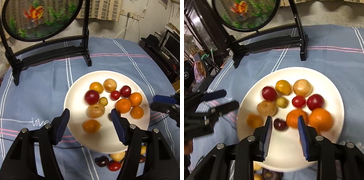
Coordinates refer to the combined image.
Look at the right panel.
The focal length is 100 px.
The nearer to the camera, of the surface at (223, 133) and the red tomato located at (298, 101), is the red tomato located at (298, 101).
In this image, the depth of the small dark plum located at (280, 124) is roughly 8.3 inches.
distance from the red tomato located at (298, 101) to the surface at (330, 68) is roughly 5.7 inches
